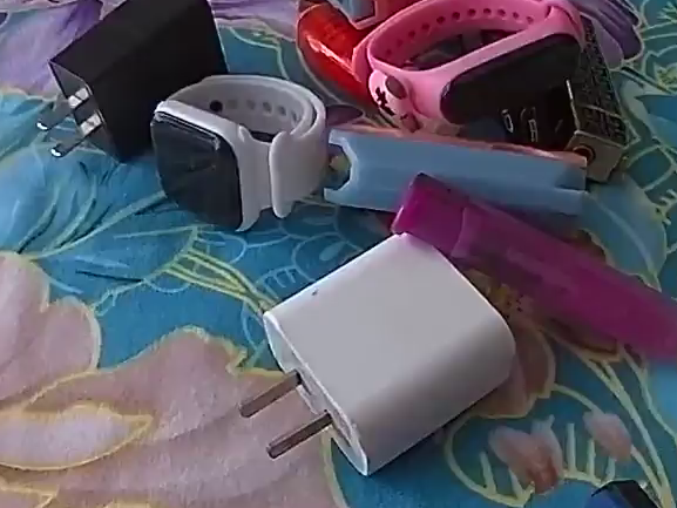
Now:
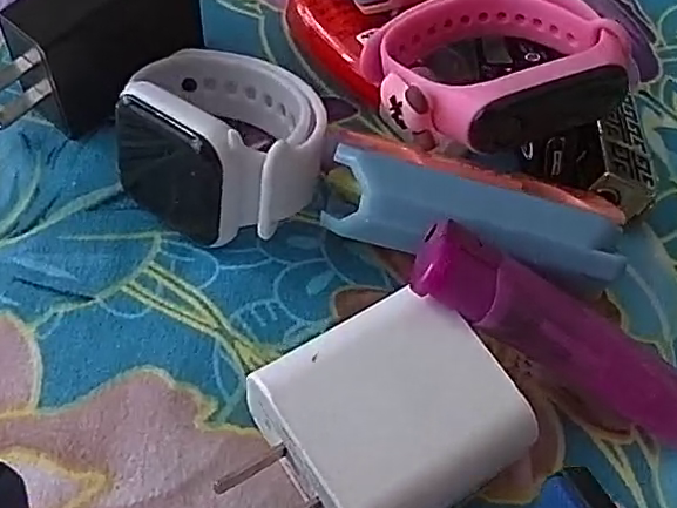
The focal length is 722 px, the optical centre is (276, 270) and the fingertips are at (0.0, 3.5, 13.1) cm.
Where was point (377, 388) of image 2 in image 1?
[372, 317]
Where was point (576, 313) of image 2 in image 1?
[550, 246]
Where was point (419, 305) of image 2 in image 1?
[402, 245]
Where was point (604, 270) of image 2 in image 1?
[567, 204]
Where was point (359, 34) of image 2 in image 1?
[354, 46]
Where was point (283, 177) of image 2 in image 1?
[289, 164]
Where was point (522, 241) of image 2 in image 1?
[490, 187]
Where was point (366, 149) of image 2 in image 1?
[356, 132]
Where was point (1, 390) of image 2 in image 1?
[68, 358]
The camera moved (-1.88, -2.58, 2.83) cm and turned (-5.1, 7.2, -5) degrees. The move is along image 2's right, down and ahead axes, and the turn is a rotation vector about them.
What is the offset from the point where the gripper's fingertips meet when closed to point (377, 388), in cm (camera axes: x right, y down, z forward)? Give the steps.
Match in image 1: (372, 317)
Lens distortion: small
Corrected for the turn = (372, 317) rotated by (5.1, -7.2, 5) degrees = (279, 257)
Parallax in y = 257 − 388 = -131 px
Pixels from centre = 257 − 270 = -13 px
Depth = (focal length × move down − pixels from centre × move ahead) ÷ parallax = (722 × (-2.58) − (-13) × 2.83) ÷ (-131) = (-1862.76 − (-36.79)) ÷ (-131) = -1825.97 ÷ (-131) = 13.9 cm
Right of the camera = (x − centre x) × depth ÷ focal length = (377 − 276) × 13.9 ÷ 722 = 1.9 cm
Down from the camera = (y − centre y) × depth ÷ focal length = (388 − 270) × 13.9 ÷ 722 = 2.3 cm
From the fingertips = (right, down, depth) − fingertips = (1.9, 2.3, 13.9) − (0.0, 3.5, 13.1) = (1.9, -1.2, 0.8) cm
Between the fingers? maybe
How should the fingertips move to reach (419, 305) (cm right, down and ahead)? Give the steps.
Match in image 1: (402, 245)
Lens distortion: small
Corrected for the turn = (402, 245) rotated by (5.1, -7.2, 5) degrees = (315, 188)
Parallax in y = 188 − 305 = -117 px
Pixels from centre = 188 − 270 = -82 px
Depth = (focal length × move down − pixels from centre × move ahead) ÷ parallax = (722 × (-2.58) − (-82) × 2.83) ÷ (-117) = (-1862.76 − (-232.06)) ÷ (-117) = -1630.7 ÷ (-117) = 13.9 cm
Right of the camera = (x − centre x) × depth ÷ focal length = (419 − 276) × 13.9 ÷ 722 = 2.8 cm
Down from the camera = (y − centre y) × depth ÷ focal length = (305 − 270) × 13.9 ÷ 722 = 0.7 cm
From the fingertips = (right, down, depth) − fingertips = (2.8, 0.7, 13.9) − (0.0, 3.5, 13.1) = (2.8, -2.8, 0.8) cm
Between the fingers? no
